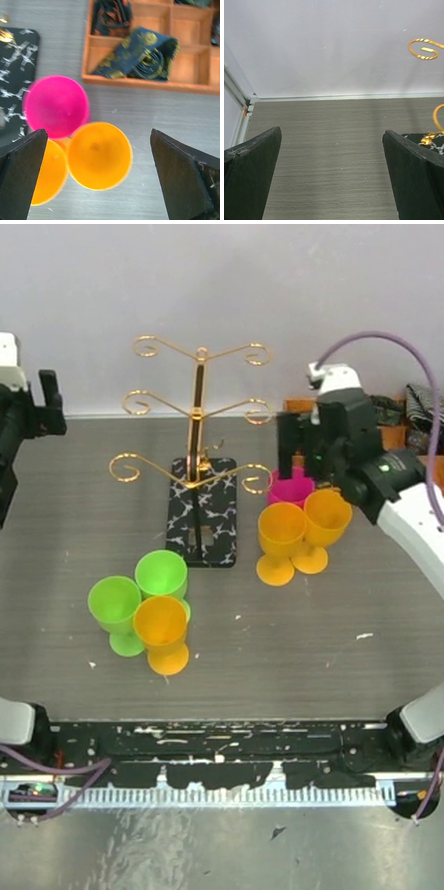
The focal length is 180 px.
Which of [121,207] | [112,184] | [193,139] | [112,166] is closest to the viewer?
[112,184]

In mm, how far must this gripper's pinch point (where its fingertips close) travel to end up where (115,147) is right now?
108

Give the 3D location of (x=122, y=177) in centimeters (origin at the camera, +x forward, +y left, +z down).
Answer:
(22.6, -1.6, 8.4)

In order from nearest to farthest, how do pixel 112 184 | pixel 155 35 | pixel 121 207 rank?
pixel 112 184 → pixel 155 35 → pixel 121 207

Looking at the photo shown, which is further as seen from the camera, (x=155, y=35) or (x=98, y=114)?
(x=98, y=114)

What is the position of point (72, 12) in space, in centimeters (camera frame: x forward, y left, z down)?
(42.0, 8.8, -23.0)

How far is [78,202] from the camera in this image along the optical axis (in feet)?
1.220

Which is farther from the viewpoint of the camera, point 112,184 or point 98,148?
point 98,148

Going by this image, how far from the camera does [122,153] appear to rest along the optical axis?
0.791 ft

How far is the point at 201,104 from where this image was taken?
414 mm

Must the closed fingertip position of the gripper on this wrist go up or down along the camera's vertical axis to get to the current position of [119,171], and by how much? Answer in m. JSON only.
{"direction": "down", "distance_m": 0.061}

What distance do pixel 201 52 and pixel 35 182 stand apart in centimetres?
41.2

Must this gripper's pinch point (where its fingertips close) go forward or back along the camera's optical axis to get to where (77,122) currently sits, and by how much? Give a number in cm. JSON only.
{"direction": "forward", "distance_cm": 9.6}

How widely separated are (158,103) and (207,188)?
0.346m

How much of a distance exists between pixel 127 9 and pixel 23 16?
24.9 centimetres

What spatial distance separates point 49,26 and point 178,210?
0.438 m

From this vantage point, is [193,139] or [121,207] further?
[193,139]

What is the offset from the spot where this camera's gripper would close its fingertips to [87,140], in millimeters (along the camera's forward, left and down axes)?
(100, 21, 23)

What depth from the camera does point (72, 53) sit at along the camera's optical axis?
408 millimetres

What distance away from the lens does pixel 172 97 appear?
0.411 metres

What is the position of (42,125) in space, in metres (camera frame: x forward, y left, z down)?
(0.241, 0.092, 0.022)

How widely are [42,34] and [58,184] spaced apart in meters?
0.340

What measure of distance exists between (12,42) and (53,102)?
0.215 meters

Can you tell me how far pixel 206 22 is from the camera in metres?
0.403

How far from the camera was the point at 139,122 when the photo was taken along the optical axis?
15.74 inches

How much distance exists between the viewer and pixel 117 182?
224mm

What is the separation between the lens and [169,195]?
0.111 metres
